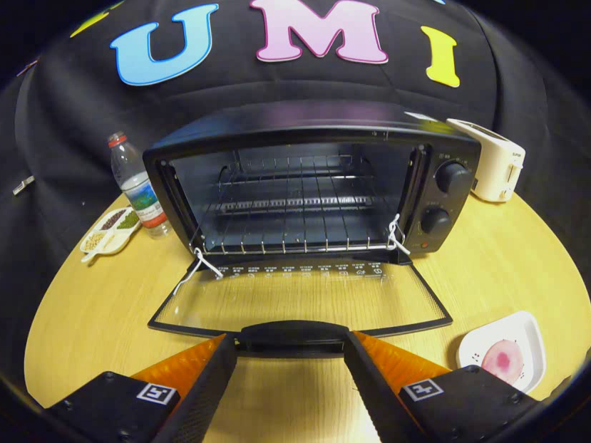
Q1. Depth check: is the point at <185, 95> in front of the point at <277, 365> from the camera's point of view? Yes or no?
A1. No.

Q2. Between the point at <430, 251> and the point at <159, 235>, how far is it? Round it.
A2. Estimated: 44 cm.

Q3. From the camera's point of view, which is nearer: the point at <430, 251> or the point at <159, 235>?
A3. The closer one is the point at <430, 251>.

Q4. What's the camera-distance offset of the point at <157, 347> beyond the point at <389, 374>? Round it.
A4. Around 11 cm deeper.

Q5. Does the point at <251, 298> lie beyond 60 cm of the camera? Yes or no?
A5. No.

Q6. Can you estimate how far the point at <251, 298> is from the point at <157, 347>? Round it.
A6. About 14 cm.

